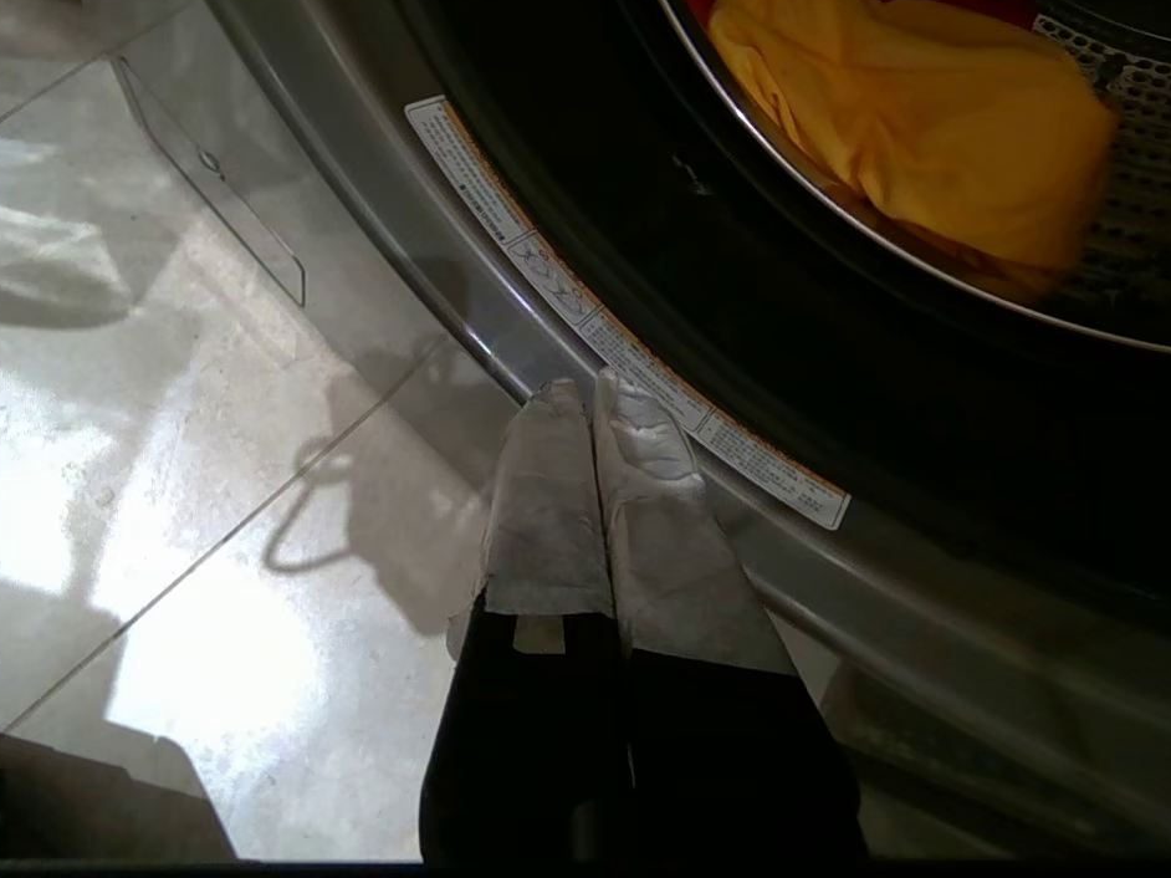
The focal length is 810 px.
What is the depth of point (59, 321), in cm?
58.0
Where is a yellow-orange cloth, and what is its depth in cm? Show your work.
Pixel: (935, 105)
Edge pixels: (708, 30), (1101, 178)
Size in pixels = √((1101 − 708)² + (178 − 30)²) = 420 px
Actual size ≈ 15.7 cm
Distance = focal length × actual size ÷ size in pixels = 810 × 15.7 ÷ 420 = 30.3 cm
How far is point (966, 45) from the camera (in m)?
0.294
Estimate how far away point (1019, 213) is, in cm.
30.0
